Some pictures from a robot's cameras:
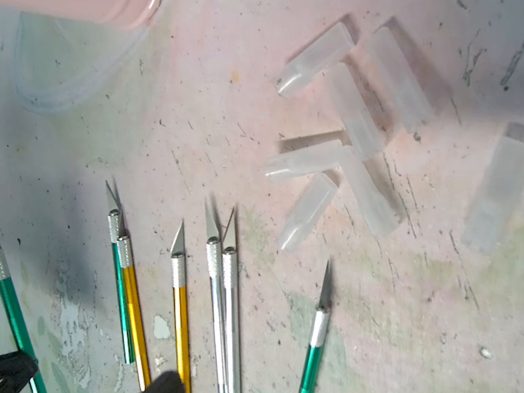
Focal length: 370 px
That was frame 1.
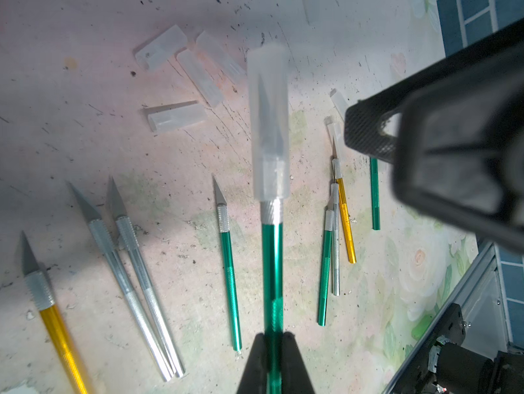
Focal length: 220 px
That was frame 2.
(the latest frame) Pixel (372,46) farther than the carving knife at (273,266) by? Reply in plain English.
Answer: Pixel (372,46) is 206 millimeters farther back.
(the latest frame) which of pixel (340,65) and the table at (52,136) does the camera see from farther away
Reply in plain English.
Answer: Pixel (340,65) sits farther back.
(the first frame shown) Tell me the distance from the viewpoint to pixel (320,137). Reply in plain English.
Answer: About 174 millimeters.
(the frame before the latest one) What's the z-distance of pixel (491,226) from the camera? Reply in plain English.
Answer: Close to 126 millimeters.
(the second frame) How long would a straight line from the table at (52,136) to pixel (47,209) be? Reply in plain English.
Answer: Just about 40 millimeters.
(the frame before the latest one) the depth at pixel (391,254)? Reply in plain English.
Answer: Approximately 160 millimeters.
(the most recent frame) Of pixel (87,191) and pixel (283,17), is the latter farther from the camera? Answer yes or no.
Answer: yes
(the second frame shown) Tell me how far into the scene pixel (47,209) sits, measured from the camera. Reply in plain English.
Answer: Maybe 135 millimeters.
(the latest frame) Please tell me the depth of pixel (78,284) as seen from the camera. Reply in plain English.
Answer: It's about 139 millimeters away.
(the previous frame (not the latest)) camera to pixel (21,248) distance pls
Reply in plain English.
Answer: Estimated at 465 millimeters.
